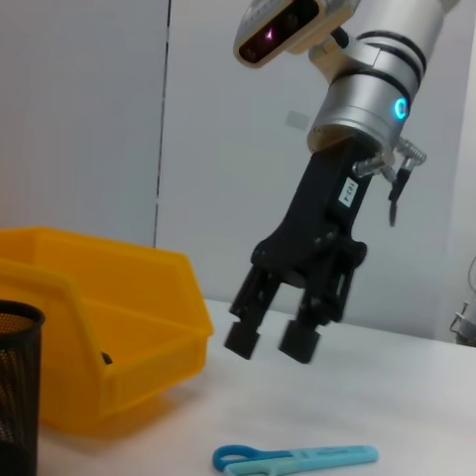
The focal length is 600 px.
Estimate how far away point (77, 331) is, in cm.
41.3
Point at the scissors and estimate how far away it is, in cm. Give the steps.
Position in the image: (298, 458)
Edges: (212, 460), (377, 460)
Size in the image = 377 − 212 = 165 px
Actual size ≈ 12.3 cm
Depth = focal length × actual size ÷ size in the image = 600 × 12.3 ÷ 165 = 44.7 cm
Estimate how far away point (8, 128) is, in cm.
59.0
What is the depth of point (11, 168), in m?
0.601
